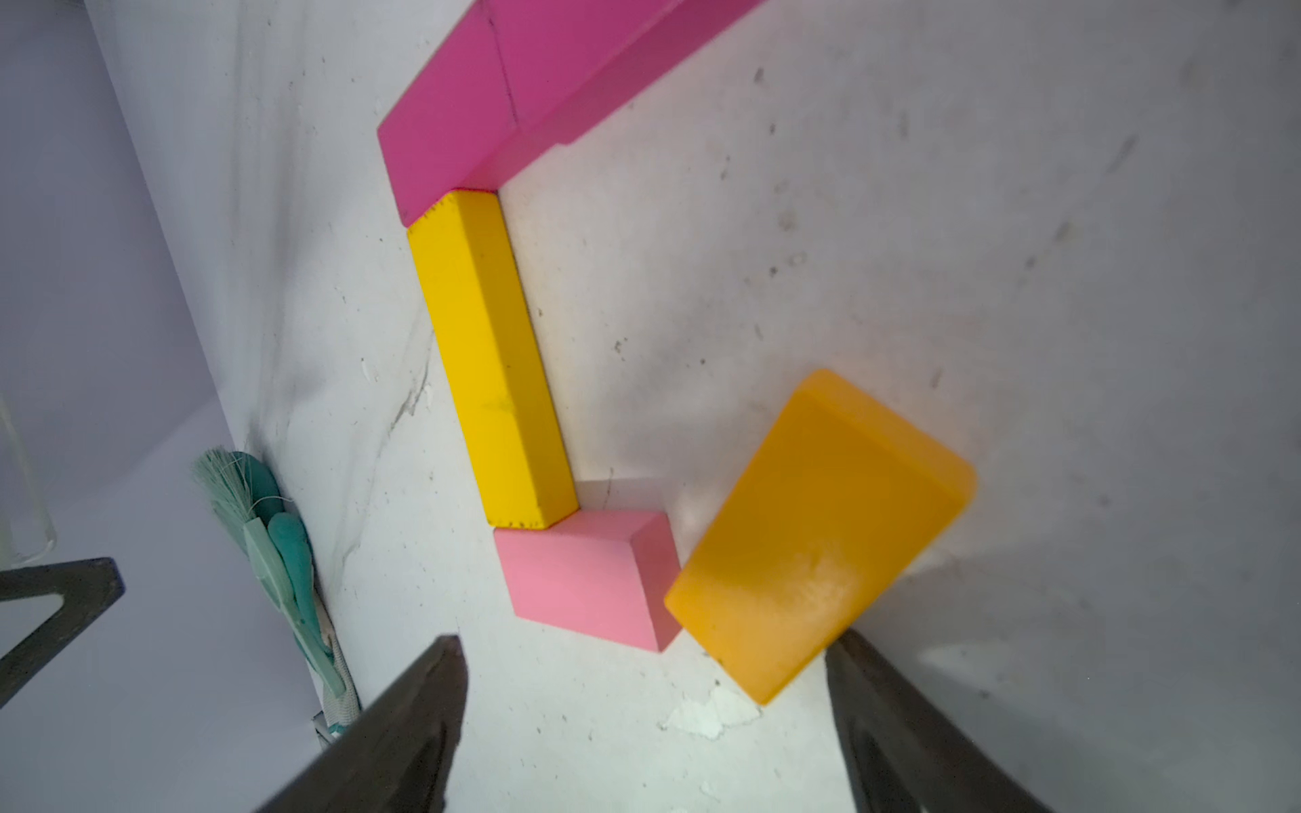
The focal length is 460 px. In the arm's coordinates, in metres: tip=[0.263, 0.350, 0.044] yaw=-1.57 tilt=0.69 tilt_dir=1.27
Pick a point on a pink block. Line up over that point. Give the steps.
Pink block: at (591, 584)
Spot straight below the gripper: (683, 618)
Offset right in the image ≈ -0.029 m
Offset up in the image ≈ -0.004 m
Image right, in the arm's axes = (cos(yaw), sin(yaw)) = (cos(-1.57), sin(-1.57)) = (0.001, -1.000)
Image up, in the arm's axes = (-sin(yaw), cos(yaw)) = (1.000, 0.001)
Move = offset right × image right + offset up × image up = -0.029 × (0.001, -1.000) + (-0.004) × (1.000, 0.001) = (-0.004, 0.029) m
Goal = tip + move = (0.263, 0.350) + (-0.004, 0.029) = (0.259, 0.379) m
Length of the move = √((-0.004)² + 0.029²) = 0.029 m
Lined up already (within 0.02 m)? 0.029 ≥ 0.02, so no
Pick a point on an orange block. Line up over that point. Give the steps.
Orange block: at (821, 536)
Spot straight below the gripper: (683, 618)
Offset right in the image ≈ 0.028 m
Offset up in the image ≈ 0.031 m
Image right, in the arm's axes = (cos(yaw), sin(yaw)) = (cos(-1.57), sin(-1.57)) = (0.001, -1.000)
Image up, in the arm's axes = (-sin(yaw), cos(yaw)) = (1.000, 0.001)
Move = offset right × image right + offset up × image up = 0.028 × (0.001, -1.000) + 0.031 × (1.000, 0.001) = (0.031, -0.028) m
Goal = tip + move = (0.263, 0.350) + (0.031, -0.028) = (0.294, 0.322) m
Length of the move = √(0.031² + (-0.028)²) = 0.042 m
Lined up already (within 0.02 m)? 0.042 ≥ 0.02, so no
